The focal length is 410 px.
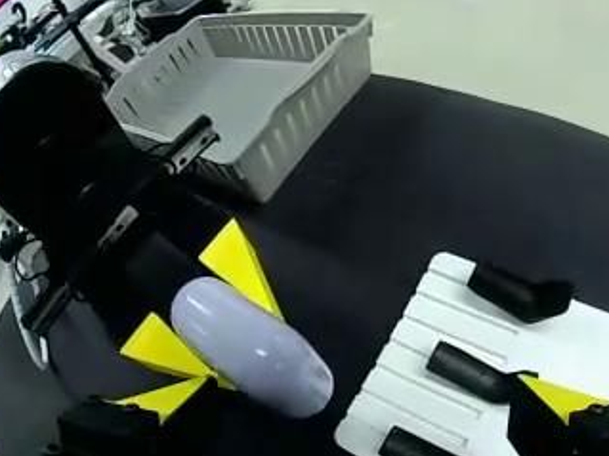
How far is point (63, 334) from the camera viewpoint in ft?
1.255

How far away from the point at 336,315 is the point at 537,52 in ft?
6.051

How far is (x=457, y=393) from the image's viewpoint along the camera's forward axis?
22.4 centimetres

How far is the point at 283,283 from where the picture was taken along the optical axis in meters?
0.322

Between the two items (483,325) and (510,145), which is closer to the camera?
(483,325)

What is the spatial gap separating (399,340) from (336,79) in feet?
0.888

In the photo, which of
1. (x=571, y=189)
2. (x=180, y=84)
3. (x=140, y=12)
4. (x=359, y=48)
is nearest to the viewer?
(x=571, y=189)

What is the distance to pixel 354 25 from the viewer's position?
0.415 m

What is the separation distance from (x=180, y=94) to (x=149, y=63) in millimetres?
72

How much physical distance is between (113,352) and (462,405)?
308 millimetres

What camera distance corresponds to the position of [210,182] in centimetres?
42.0

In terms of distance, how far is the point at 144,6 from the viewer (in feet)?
7.367

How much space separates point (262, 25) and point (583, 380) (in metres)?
0.541

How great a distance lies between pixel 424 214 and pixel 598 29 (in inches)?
83.06

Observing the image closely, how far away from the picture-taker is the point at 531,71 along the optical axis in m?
1.464

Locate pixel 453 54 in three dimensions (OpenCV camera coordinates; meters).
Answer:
(0.670, -0.833, 1.689)

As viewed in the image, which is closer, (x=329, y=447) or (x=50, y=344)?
(x=329, y=447)

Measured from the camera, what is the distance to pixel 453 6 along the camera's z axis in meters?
1.960

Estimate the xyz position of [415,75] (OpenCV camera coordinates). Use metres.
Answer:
(0.475, -0.693, 1.678)

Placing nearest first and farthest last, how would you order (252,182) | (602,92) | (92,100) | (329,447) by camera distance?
(92,100) < (329,447) < (252,182) < (602,92)

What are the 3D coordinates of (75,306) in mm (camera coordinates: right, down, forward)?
(-263, 83, 398)

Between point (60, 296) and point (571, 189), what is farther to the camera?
point (571, 189)

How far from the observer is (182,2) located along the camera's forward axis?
5.944 ft
